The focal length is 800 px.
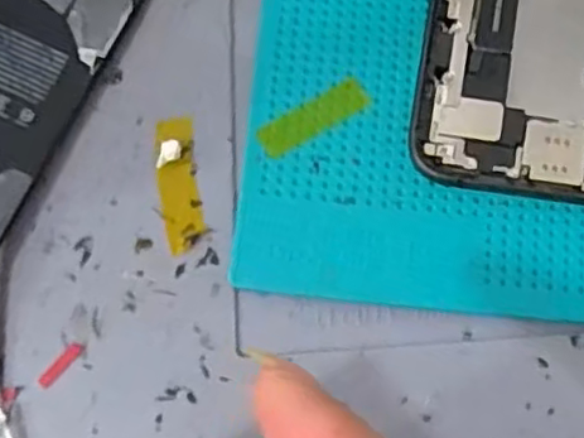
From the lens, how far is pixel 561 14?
0.217m

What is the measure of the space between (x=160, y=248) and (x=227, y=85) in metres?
0.050

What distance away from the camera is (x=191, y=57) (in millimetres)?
236

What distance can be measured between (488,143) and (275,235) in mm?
62

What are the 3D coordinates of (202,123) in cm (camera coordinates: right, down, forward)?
(-2.5, -2.7, 23.0)

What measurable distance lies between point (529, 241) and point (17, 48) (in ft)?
0.490

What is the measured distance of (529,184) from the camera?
0.204 m

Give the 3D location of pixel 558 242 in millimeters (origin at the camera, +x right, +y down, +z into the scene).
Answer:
(70, 6, 205)

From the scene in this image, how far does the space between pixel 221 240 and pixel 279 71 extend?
0.163 ft

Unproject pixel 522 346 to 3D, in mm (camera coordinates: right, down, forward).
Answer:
(61, 34, 205)

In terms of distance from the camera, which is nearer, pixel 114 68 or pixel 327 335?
pixel 327 335

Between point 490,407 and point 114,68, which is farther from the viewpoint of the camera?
point 114,68

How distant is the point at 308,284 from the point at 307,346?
0.054ft

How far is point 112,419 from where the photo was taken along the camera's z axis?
214mm

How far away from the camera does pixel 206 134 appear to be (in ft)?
0.752

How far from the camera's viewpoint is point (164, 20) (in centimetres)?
24.0

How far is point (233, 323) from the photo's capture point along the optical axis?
8.51 inches

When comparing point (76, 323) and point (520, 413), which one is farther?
point (76, 323)

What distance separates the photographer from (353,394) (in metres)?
0.206

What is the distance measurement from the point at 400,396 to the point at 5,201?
116 mm

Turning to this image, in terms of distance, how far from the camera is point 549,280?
203 mm
